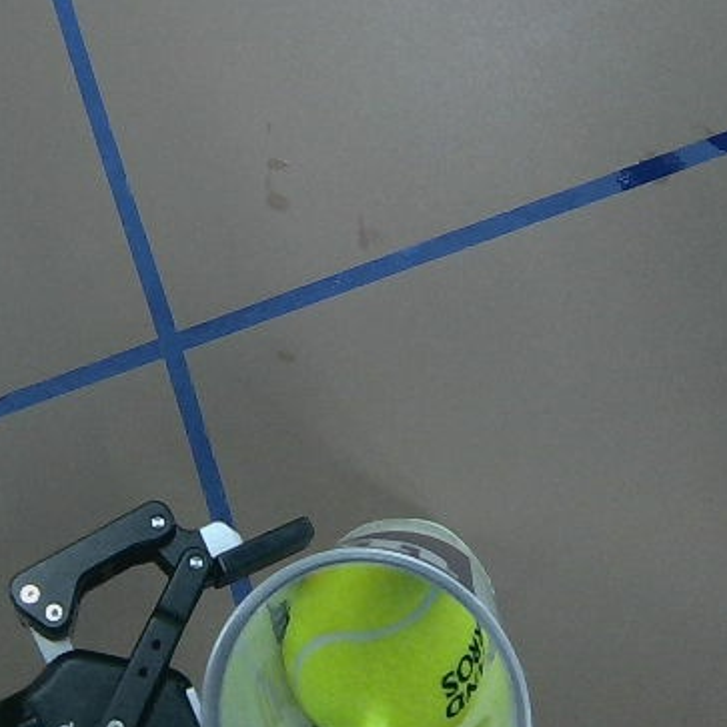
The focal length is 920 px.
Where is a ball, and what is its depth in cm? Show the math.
Location: (383, 651)
Endpoints: (283, 652), (481, 672)
Apparent size = sqrt((481 - 283)^2 + (672 - 652)^2) = 199 px
Actual size ≈ 5.9 cm
Depth = focal length * actual size / apparent size = 920 * 5.9 / 199 = 27.3 cm
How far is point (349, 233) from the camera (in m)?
0.451
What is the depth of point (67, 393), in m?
0.462
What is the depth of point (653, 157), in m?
0.430
